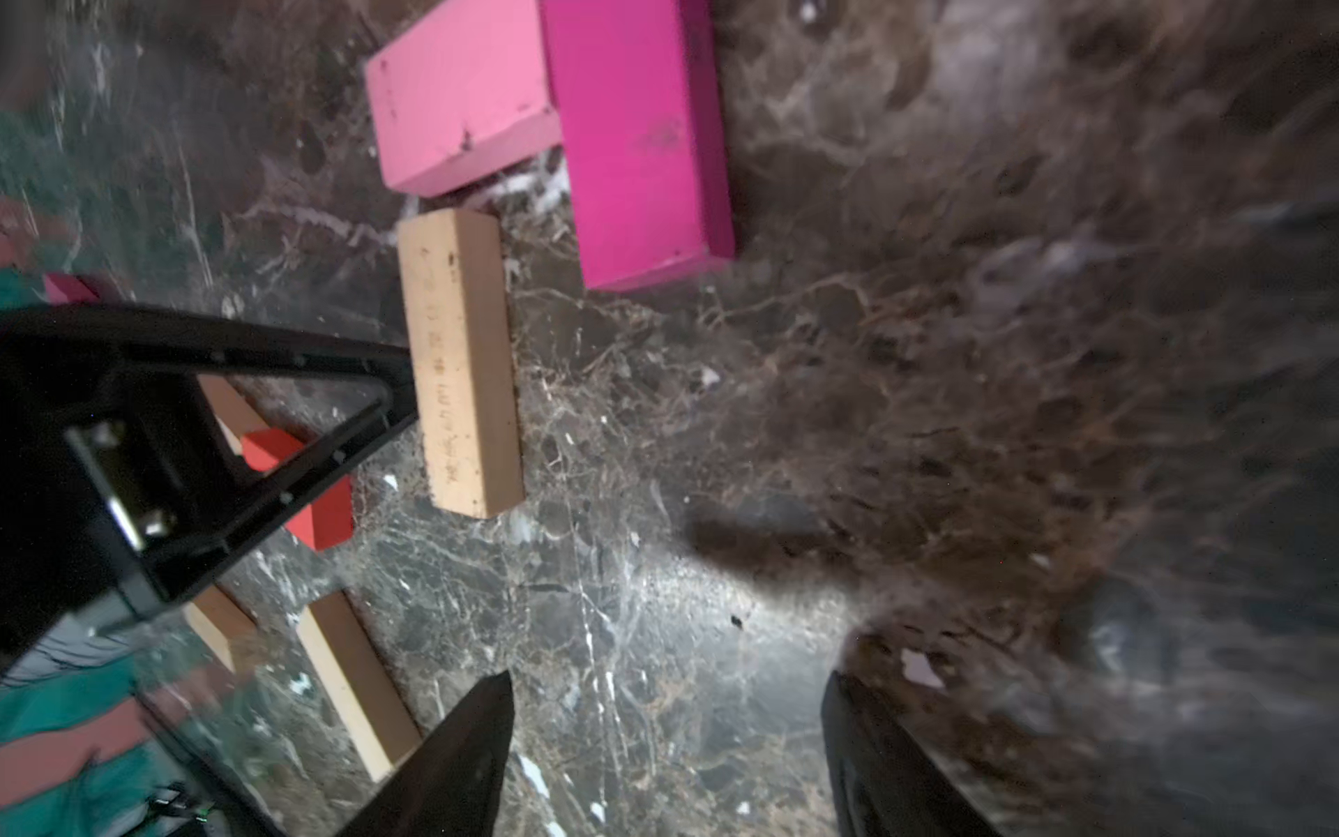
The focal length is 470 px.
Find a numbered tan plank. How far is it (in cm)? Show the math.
Pixel: (453, 277)
Opposite edges: (414, 368), (511, 358)
Size in pixels = √((511 - 414)² + (368 - 358)²) = 98 px
Actual size ≈ 2.7 cm
Depth = focal length × actual size / size in pixels = 470 × 2.7 / 98 = 12.9 cm
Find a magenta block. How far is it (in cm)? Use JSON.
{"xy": [630, 50], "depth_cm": 8.3}
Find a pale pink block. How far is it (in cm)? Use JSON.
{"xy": [457, 79], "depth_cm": 10.5}
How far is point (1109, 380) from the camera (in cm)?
6.9
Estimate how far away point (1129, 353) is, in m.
0.068
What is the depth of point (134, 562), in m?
0.104
